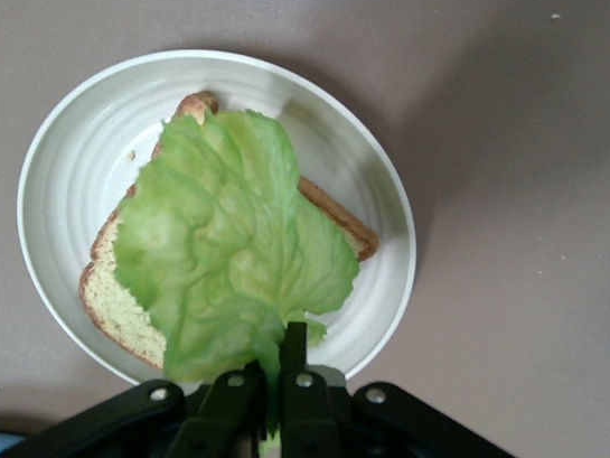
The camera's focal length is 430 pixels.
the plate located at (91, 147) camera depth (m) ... 0.210
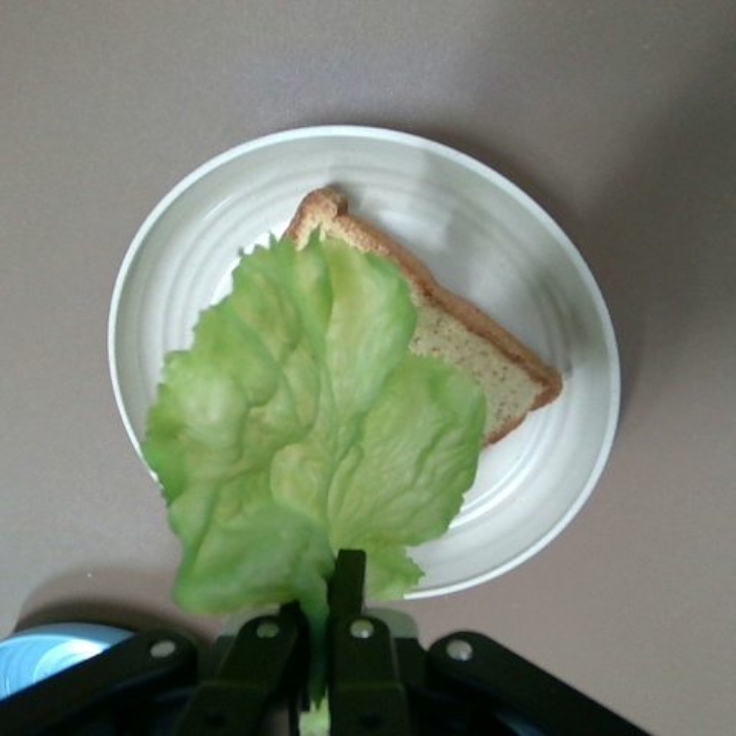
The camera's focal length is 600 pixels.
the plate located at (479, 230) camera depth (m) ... 0.212
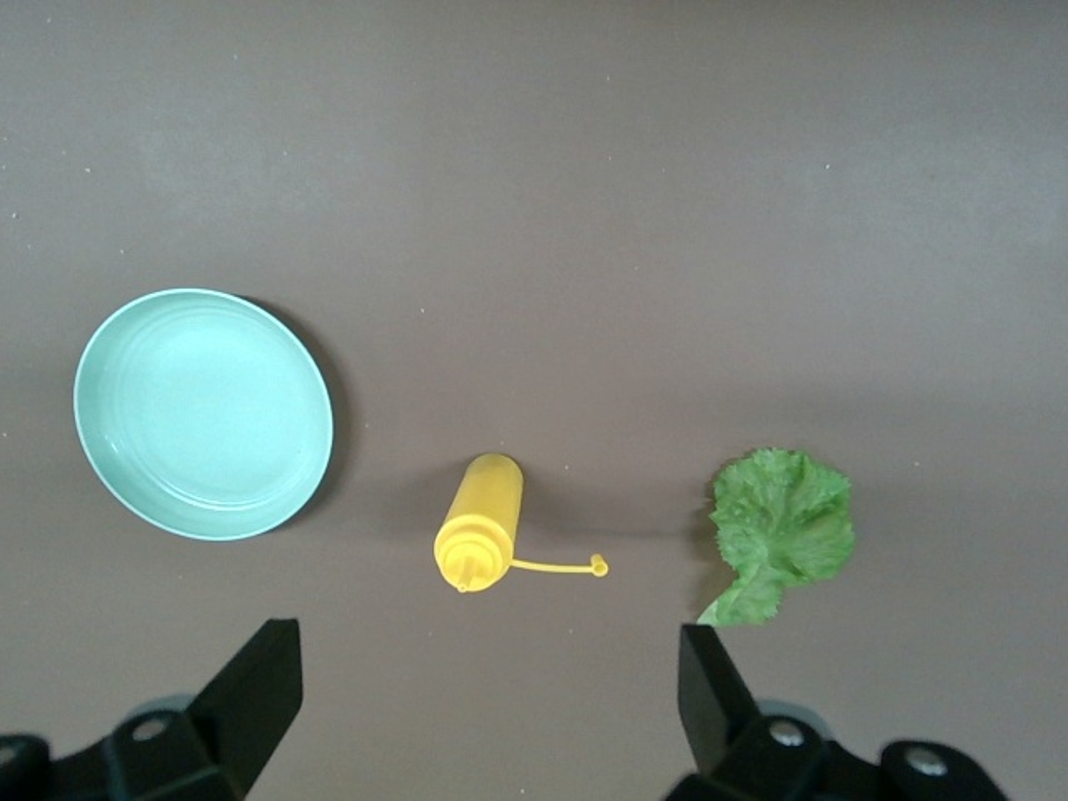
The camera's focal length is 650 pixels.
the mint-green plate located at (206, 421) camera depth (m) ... 0.508
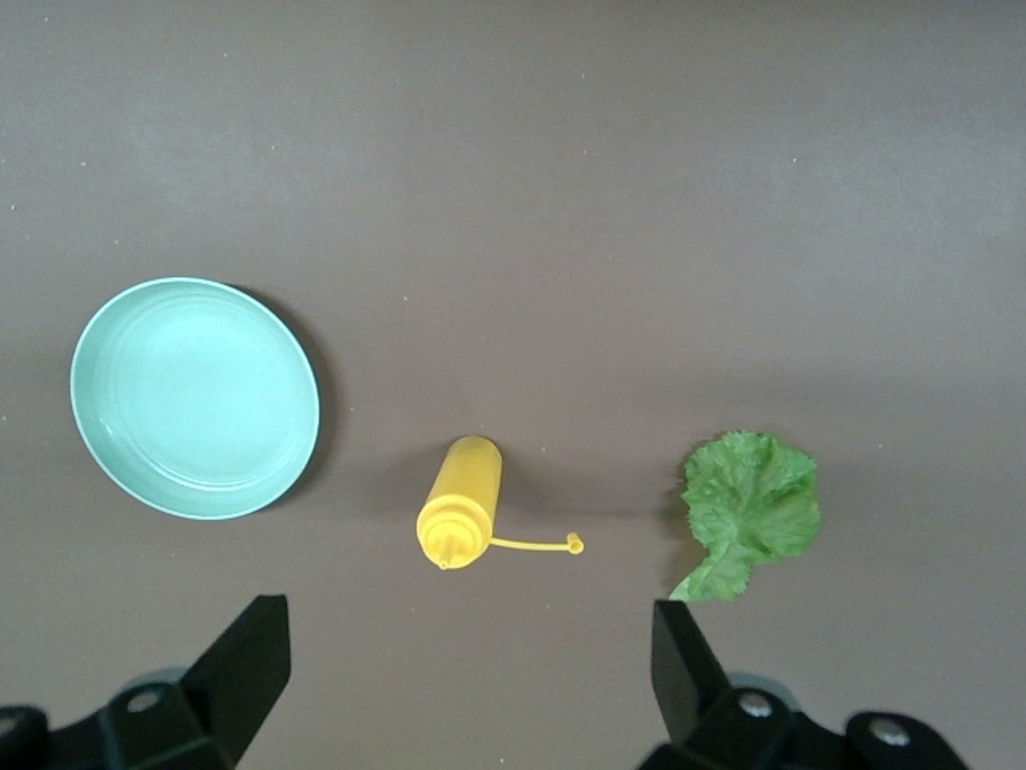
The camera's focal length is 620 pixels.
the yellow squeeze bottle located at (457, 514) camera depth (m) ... 0.374
